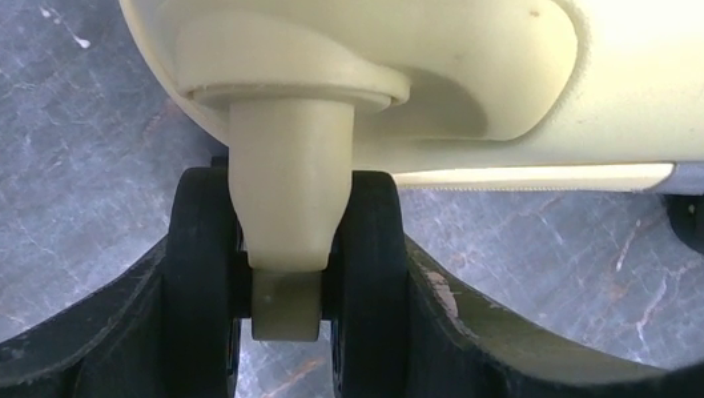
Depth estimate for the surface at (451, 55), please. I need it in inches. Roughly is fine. Estimated at 4 in.
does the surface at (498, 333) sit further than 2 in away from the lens Yes
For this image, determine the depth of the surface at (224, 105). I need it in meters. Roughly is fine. The depth is 0.10 m.
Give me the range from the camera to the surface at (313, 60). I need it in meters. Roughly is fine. It's about 0.09 m away.
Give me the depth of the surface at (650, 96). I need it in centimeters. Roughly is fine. Maybe 12 cm.
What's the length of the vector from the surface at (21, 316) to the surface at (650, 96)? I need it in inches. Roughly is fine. About 12 in.
